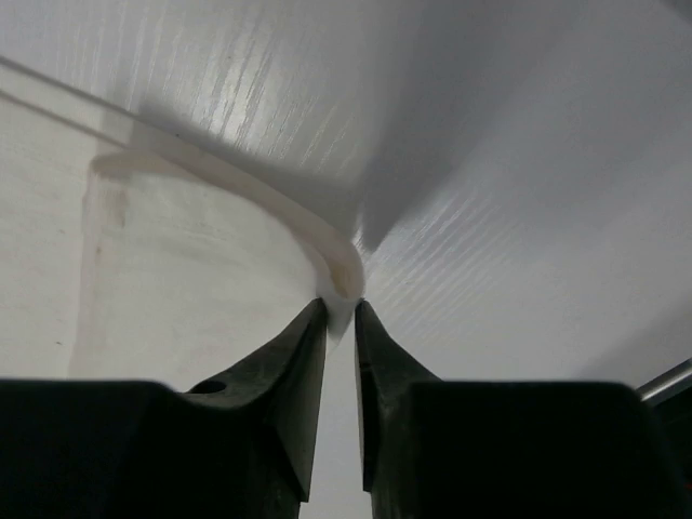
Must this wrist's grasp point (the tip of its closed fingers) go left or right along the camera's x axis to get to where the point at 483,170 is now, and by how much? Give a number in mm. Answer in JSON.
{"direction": "right", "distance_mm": 47}

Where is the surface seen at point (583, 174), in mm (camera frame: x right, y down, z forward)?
(74, -27, 136)

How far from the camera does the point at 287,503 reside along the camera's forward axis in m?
0.078

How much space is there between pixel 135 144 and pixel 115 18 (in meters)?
0.036

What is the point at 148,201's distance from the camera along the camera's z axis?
146 mm

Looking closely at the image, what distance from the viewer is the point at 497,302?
6.81 inches

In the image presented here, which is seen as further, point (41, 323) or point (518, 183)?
point (41, 323)

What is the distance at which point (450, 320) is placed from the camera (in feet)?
0.593

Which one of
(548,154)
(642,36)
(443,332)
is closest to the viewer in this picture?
(642,36)

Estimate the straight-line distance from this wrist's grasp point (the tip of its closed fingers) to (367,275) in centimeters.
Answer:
2.3

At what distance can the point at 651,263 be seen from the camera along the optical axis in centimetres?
15.7

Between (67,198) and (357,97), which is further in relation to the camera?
(67,198)

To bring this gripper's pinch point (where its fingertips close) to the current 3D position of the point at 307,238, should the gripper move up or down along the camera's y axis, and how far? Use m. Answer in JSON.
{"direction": "up", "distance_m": 0.025}

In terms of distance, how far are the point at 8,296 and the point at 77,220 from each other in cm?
6.4

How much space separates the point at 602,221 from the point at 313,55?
0.111 meters

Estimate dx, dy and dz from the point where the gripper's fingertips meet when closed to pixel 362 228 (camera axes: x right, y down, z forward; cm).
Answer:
(0.8, -2.9, 0.3)

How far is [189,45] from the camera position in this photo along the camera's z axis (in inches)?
4.58

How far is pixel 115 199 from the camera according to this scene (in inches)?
5.73

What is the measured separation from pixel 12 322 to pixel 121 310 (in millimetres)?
57

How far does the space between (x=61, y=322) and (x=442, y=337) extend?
0.171 m

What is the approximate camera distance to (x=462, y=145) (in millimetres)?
131

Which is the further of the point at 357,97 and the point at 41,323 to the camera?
the point at 41,323

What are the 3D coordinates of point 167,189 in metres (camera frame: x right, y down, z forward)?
(-0.063, -0.023, 0.142)

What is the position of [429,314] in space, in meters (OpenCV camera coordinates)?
(0.031, 0.024, 0.179)

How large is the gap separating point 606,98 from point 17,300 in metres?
0.236

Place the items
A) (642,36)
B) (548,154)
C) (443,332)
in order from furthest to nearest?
(443,332)
(548,154)
(642,36)

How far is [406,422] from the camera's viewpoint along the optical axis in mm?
34
